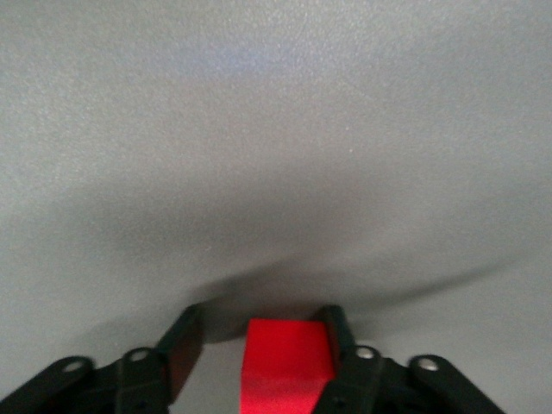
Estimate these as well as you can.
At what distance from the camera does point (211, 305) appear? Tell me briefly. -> 5.8 inches, roughly.
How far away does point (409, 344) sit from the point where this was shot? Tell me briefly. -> 6.1 inches from the camera.
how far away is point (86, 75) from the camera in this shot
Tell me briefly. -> It's roughly 4.8 inches from the lens.
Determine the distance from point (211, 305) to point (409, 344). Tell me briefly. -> Around 3.7 inches.
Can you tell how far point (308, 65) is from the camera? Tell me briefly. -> Point (308, 65) sits about 4.8 inches away.
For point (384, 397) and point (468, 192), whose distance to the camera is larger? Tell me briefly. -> point (468, 192)
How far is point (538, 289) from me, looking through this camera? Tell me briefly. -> 5.8 inches from the camera.
